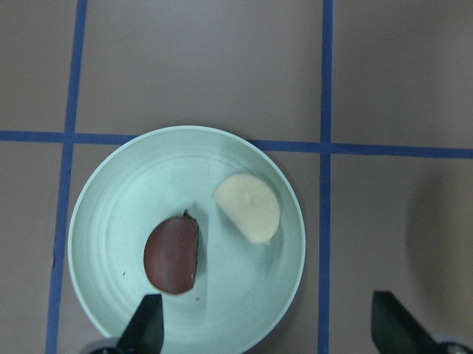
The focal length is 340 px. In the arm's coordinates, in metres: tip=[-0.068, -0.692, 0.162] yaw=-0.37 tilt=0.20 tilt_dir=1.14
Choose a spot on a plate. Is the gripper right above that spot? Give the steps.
Plate: pixel (166, 172)
Spot straight below the gripper: (250, 257)
Gap right in the image: about -0.076 m
Gap up in the image: about 0.078 m
Image right, in the arm's axes = (cos(yaw), sin(yaw)) = (cos(-0.37), sin(-0.37)) = (0.932, -0.362)
Image up, in the arm's axes = (-sin(yaw), cos(yaw)) = (0.362, 0.932)
Move = gap right * image right + gap up * image up = -0.076 * (0.932, -0.362) + 0.078 * (0.362, 0.932) = (-0.043, 0.100) m
Goal = tip + move = (-0.068, -0.692) + (-0.043, 0.100) = (-0.111, -0.592) m
Distance to move = sqrt((-0.043)^2 + 0.100^2) = 0.109 m
Lined up (within 0.02 m)? 0.109 >= 0.02, so no
